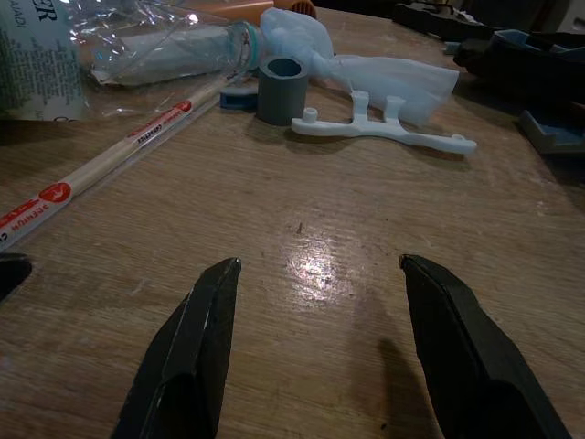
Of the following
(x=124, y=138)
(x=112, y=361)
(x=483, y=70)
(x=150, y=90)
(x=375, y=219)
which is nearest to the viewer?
(x=112, y=361)

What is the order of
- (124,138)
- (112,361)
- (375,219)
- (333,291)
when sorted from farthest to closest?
(124,138)
(375,219)
(333,291)
(112,361)

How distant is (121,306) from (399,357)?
8.5 cm

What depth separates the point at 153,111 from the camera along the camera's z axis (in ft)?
0.678

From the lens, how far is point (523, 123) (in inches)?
9.60

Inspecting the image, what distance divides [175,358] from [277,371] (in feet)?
0.130

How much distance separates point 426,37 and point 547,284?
34.6cm

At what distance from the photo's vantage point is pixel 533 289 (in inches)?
5.26

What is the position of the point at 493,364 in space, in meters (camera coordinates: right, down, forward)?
(0.036, 0.027, 0.068)

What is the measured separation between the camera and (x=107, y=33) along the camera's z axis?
20.2 centimetres

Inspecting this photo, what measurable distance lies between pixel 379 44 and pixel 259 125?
0.712 ft

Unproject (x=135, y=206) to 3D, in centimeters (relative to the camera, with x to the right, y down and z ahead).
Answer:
(-6.2, -0.4, 14.6)

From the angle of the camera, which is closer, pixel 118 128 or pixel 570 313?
pixel 570 313

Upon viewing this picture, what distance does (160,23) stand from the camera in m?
0.234

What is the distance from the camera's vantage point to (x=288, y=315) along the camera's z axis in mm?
115

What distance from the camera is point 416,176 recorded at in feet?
0.603

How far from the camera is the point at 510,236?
0.508 ft

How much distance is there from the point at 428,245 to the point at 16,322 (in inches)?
5.46

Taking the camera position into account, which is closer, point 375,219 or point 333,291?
point 333,291

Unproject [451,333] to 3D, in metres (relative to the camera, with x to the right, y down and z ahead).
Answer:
(0.034, 0.025, 0.080)

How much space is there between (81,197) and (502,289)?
0.536ft

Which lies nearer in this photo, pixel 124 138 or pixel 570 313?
pixel 570 313

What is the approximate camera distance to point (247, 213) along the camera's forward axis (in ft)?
0.490
